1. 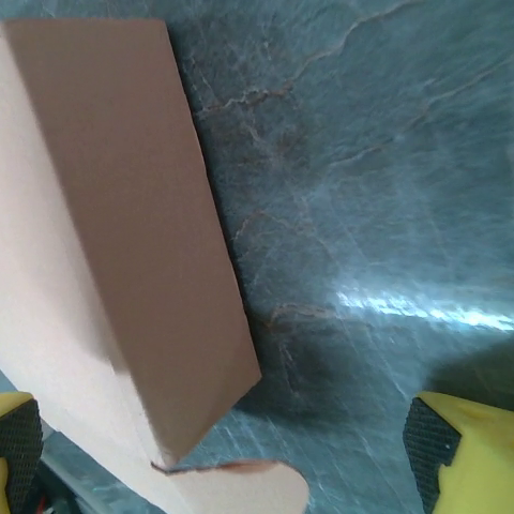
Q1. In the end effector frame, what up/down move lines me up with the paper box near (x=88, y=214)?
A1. up 4.2 centimeters

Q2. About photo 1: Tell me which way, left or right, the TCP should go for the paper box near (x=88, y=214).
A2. left

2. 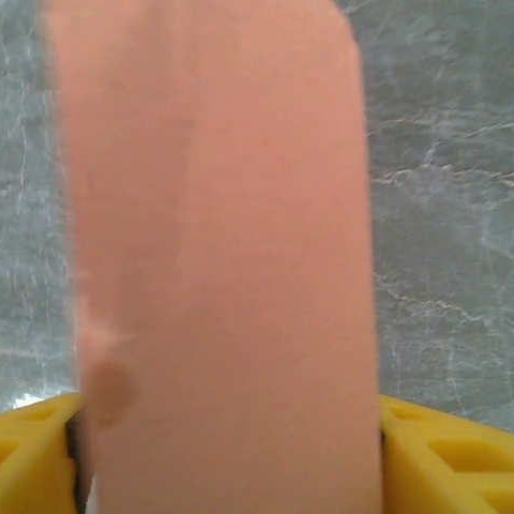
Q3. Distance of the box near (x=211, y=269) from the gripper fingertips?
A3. approximately 4.4 centimeters

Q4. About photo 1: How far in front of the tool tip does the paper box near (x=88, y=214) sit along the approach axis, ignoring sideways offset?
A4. approximately 1.1 centimeters

